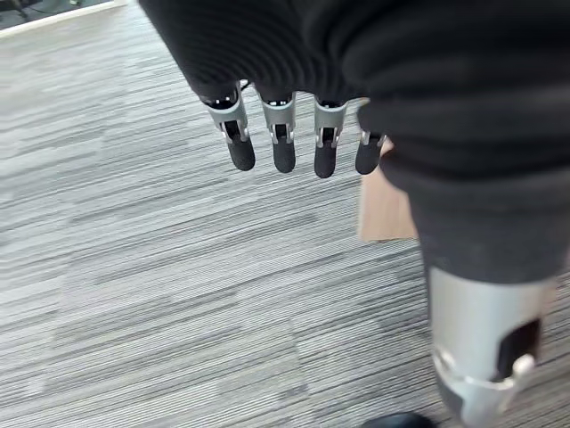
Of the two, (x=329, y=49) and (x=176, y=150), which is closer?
(x=329, y=49)

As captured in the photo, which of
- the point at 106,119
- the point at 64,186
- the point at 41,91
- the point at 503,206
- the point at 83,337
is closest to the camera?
the point at 503,206

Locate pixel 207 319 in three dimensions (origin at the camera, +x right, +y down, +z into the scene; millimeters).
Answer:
(-138, 146, 457)

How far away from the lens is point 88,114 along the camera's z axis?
873mm

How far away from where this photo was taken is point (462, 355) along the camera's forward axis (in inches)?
3.00

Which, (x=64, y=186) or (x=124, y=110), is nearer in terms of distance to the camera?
(x=64, y=186)

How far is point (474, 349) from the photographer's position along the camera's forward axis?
73 mm

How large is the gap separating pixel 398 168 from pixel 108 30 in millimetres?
1753

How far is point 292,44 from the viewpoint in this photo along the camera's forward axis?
0.07 meters

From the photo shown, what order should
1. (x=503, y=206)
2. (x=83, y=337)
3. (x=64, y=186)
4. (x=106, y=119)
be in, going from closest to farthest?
(x=503, y=206), (x=83, y=337), (x=64, y=186), (x=106, y=119)

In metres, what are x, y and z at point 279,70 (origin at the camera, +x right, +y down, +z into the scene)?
(-0.003, -0.043, 0.076)

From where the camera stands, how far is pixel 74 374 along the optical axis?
437mm

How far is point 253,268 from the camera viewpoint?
0.50 m

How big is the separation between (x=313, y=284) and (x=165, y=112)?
27.89 inches

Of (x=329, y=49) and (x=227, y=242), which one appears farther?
(x=227, y=242)

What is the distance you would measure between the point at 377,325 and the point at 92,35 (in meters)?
1.71

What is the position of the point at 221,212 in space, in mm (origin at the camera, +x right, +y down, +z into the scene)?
(-147, -37, 584)

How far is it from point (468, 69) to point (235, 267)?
1.594 ft

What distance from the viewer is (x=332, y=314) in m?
0.43

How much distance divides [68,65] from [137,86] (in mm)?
444

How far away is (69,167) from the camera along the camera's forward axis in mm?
735

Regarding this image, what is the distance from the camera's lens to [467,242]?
6.1 cm

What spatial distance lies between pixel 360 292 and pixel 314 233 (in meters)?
0.14
